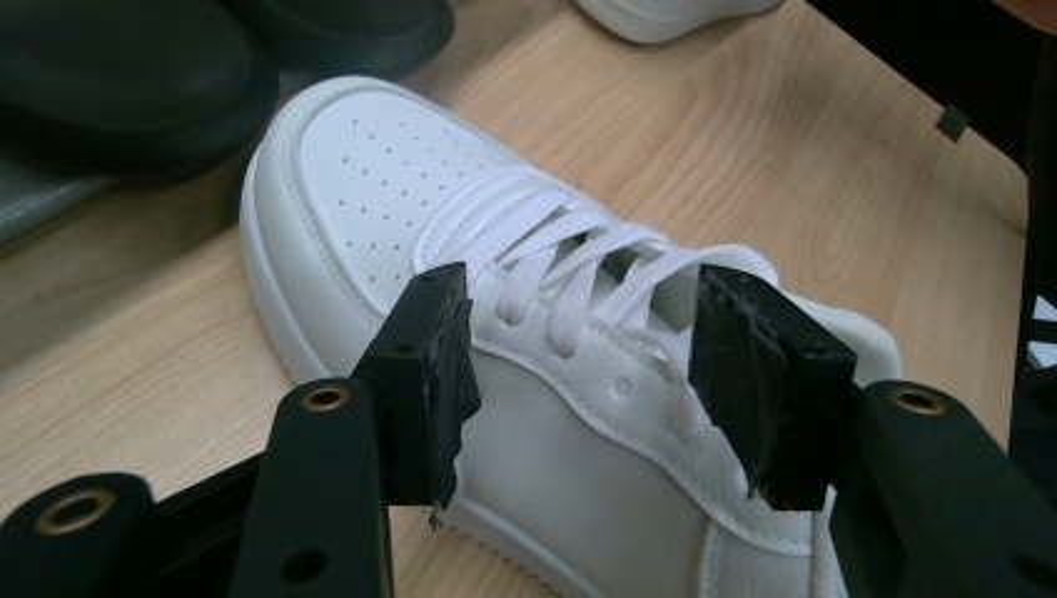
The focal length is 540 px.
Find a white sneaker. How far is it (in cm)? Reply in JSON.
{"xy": [604, 492], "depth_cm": 12.9}
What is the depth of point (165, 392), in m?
0.167
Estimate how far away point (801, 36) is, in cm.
41.5
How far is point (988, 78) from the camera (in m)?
0.443
